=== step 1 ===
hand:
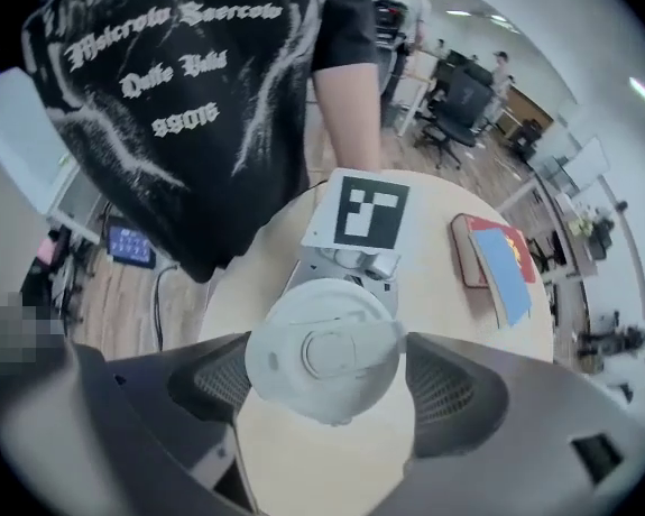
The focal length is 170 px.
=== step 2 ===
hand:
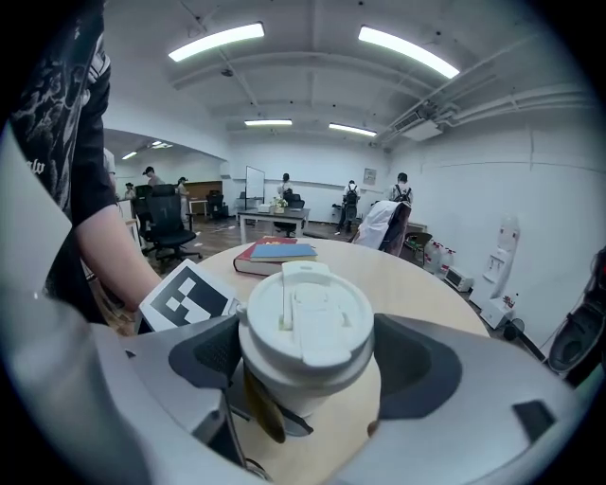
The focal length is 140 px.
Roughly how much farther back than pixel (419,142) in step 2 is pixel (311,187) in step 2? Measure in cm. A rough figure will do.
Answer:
207 centimeters.
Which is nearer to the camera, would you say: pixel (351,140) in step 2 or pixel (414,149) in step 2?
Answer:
Pixel (414,149) in step 2.
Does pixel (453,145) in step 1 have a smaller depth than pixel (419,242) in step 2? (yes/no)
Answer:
Yes.
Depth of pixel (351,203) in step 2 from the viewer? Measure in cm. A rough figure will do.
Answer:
354 centimeters.
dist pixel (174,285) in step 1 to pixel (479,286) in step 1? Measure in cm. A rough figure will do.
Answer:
153 centimeters.
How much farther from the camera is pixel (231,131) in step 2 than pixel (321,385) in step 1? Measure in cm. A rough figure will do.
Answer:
391 centimeters.
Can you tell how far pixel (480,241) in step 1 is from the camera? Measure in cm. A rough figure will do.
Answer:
28 centimeters.
